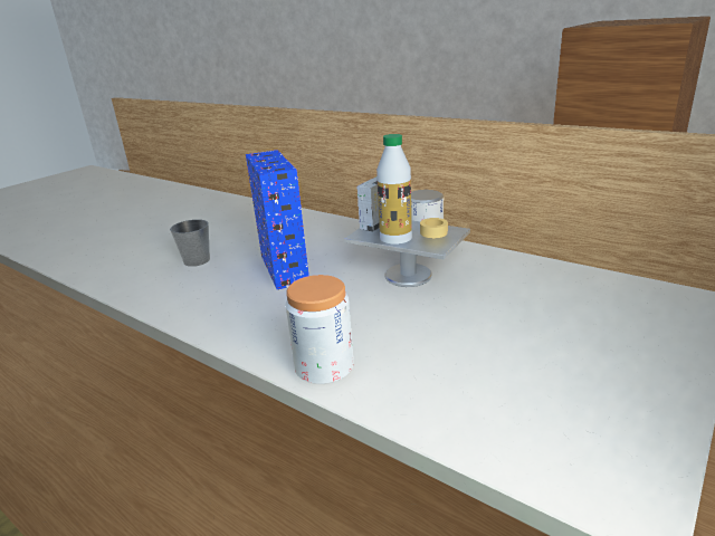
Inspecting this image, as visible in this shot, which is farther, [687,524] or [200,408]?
[200,408]

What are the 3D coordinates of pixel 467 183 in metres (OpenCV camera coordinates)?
(0.250, -0.191, 1.194)

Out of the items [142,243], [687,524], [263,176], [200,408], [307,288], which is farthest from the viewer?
[200,408]

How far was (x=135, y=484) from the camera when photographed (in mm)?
1569

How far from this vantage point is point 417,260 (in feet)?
3.323

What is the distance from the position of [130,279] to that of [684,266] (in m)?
1.056

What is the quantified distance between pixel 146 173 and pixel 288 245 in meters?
1.306

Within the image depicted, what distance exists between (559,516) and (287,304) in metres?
0.378

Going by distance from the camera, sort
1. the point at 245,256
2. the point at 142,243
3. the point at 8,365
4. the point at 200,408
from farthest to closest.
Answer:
the point at 8,365 → the point at 200,408 → the point at 142,243 → the point at 245,256

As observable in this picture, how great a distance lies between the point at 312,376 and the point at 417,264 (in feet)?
1.229

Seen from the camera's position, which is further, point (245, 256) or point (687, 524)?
point (245, 256)

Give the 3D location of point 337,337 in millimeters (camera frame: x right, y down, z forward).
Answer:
(-25, 88, 664)

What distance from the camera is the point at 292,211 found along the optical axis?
0.891m

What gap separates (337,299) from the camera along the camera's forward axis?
0.649 meters

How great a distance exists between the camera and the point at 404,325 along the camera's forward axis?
0.809 m

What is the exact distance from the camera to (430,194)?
1.020 meters

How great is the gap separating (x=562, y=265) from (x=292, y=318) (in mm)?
549

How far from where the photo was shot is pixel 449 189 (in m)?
1.227

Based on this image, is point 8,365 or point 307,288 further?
point 8,365

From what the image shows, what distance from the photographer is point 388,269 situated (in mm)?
968

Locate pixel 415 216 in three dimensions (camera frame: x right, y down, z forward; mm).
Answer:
(111, -100, 1010)

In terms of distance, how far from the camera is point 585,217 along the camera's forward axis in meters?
1.064

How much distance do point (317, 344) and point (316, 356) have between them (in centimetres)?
1.9
